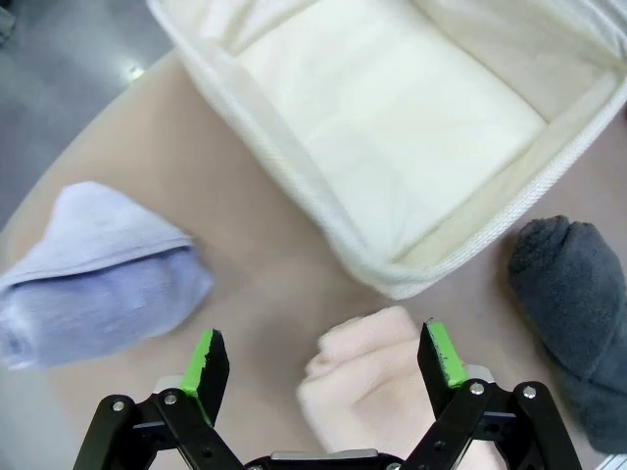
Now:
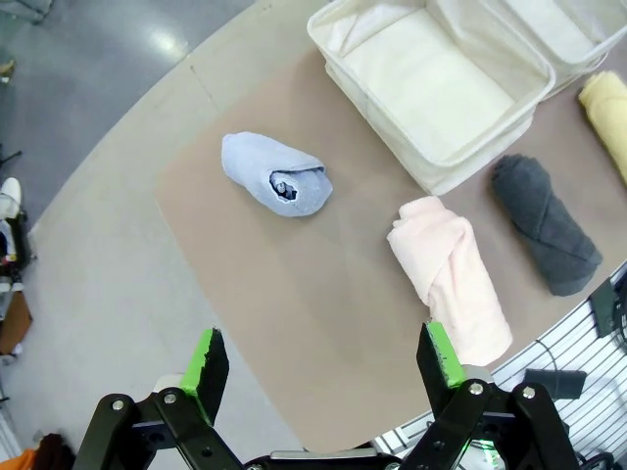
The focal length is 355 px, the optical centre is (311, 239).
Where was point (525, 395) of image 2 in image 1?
on the gripper
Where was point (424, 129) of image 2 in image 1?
[378, 170]
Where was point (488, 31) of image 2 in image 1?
out of view
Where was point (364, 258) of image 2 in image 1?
[267, 407]
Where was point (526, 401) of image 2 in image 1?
on the gripper
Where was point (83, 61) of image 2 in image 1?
[33, 88]
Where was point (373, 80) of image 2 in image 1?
[287, 85]
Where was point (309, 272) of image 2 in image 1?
hidden
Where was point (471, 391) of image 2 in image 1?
on the gripper
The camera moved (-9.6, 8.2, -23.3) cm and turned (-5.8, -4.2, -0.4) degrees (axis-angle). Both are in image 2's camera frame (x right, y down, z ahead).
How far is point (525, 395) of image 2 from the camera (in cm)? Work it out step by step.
In image 1: it moves with the camera, so can't triangulate
Depth by eye ≈ 8.5 cm
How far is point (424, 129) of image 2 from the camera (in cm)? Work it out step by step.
In image 1: (378, 170)
Lens distortion: too large to triangulate
Depth by eye ≈ 49.2 cm
